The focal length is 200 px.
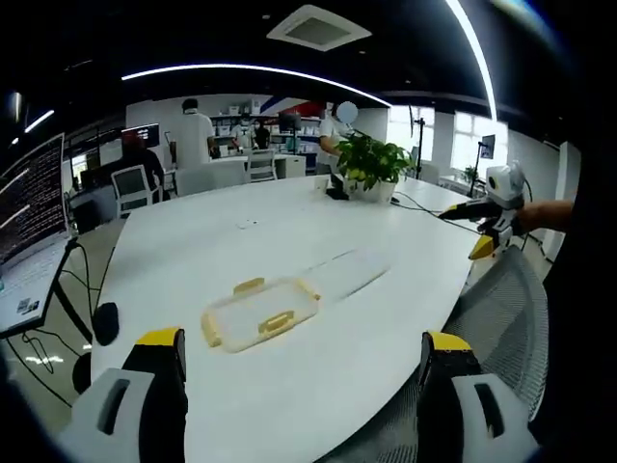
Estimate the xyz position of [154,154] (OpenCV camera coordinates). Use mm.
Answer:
(-1943, -1081, 1948)

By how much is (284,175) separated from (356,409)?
3.497 metres

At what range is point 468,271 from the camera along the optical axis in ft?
1.406

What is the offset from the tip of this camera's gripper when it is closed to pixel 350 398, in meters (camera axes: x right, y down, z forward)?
(0.060, 0.150, 0.067)

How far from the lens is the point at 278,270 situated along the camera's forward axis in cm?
43.3

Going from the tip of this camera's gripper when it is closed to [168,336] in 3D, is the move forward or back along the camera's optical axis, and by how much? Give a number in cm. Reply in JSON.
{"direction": "back", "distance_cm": 4.5}

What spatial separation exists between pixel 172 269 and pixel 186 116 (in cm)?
249.0

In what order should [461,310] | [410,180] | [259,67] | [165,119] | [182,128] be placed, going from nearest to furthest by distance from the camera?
[461,310] < [410,180] < [182,128] < [259,67] < [165,119]

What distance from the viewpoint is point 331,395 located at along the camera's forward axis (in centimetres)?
19.7

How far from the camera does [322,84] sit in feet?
16.240

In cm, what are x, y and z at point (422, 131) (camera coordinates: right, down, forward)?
(136.4, -123.2, 183.2)

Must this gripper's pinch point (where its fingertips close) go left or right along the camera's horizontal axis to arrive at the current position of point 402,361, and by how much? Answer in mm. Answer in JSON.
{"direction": "right", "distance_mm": 147}

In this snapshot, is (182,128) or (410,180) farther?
(182,128)

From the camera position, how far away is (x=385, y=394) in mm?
192

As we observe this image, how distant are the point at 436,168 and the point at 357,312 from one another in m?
3.577

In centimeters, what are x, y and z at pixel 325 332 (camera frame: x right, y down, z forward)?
(3.2, 14.6, 29.2)

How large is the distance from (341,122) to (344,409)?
2.023 meters

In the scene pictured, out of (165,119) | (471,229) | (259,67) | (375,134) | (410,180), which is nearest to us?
(471,229)

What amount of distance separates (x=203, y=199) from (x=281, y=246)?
626 millimetres

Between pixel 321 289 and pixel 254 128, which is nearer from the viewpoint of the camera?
pixel 321 289

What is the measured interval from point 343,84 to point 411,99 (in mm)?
2161

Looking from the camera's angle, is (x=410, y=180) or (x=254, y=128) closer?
(x=410, y=180)

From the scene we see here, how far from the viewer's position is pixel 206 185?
43.03 inches

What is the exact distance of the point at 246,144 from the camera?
4326 millimetres

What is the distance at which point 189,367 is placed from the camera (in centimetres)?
20.9

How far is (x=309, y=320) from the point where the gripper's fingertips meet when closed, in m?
0.207

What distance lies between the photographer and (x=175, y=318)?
0.285 metres
